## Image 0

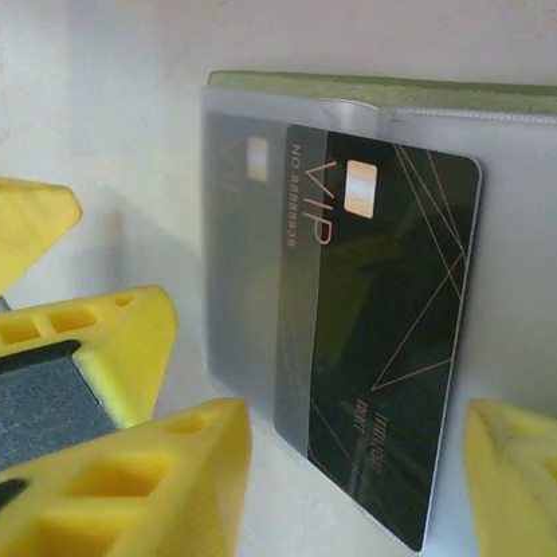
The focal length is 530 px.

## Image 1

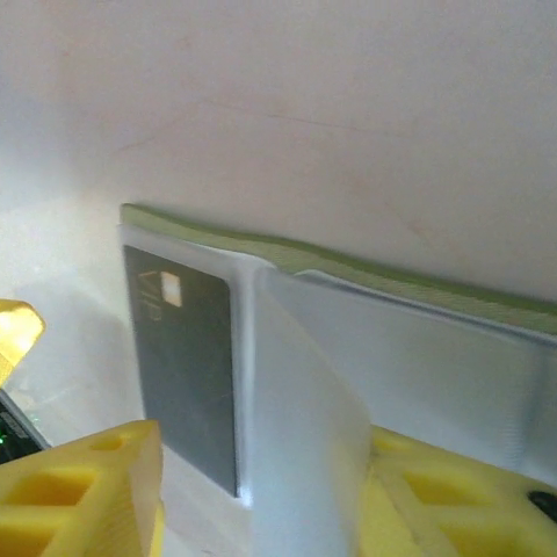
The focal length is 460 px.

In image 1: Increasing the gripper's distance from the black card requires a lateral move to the right.
